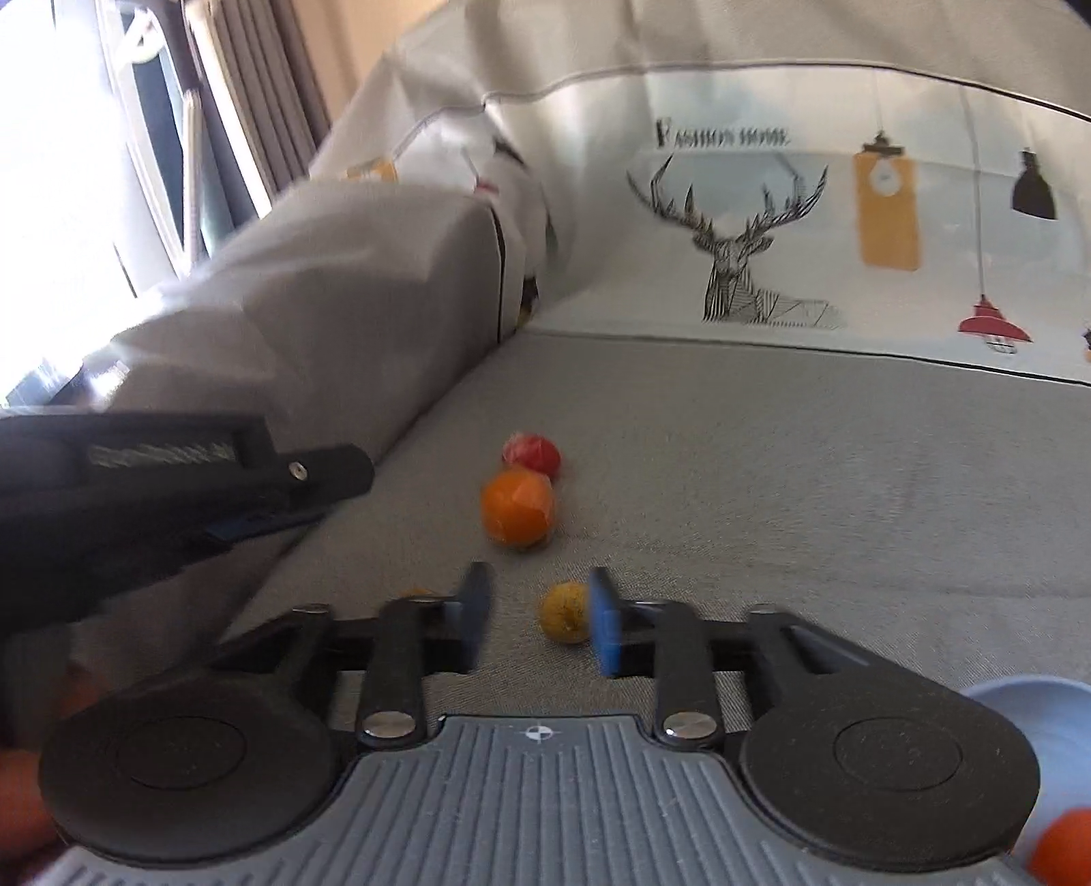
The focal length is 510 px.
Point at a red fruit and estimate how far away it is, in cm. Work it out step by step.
Location: (528, 450)
Opposite edges: (505, 443), (560, 462)
Size in pixels = √((560 - 505)² + (462 - 443)²) = 58 px
Actual size ≈ 3.3 cm
Distance from the camera = focal length · actual size / size in pixels = 510 · 3.3 / 58 = 29.0 cm
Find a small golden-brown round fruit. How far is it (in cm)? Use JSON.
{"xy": [562, 610], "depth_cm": 20.7}
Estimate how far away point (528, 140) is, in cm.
44.5
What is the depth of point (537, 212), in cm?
46.1
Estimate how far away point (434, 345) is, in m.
0.34
